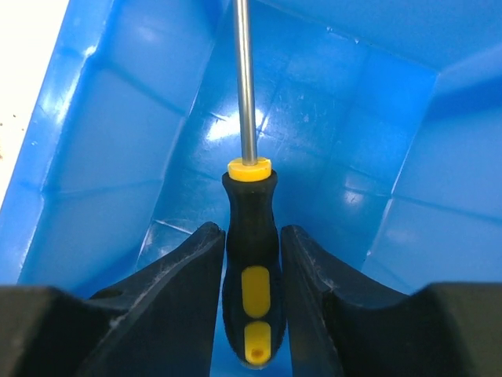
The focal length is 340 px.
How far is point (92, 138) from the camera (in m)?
0.104
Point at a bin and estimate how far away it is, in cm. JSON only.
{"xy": [425, 94], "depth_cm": 19.0}
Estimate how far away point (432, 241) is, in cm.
15.2
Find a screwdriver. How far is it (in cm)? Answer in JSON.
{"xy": [252, 294], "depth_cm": 12.6}
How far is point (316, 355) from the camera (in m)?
0.076
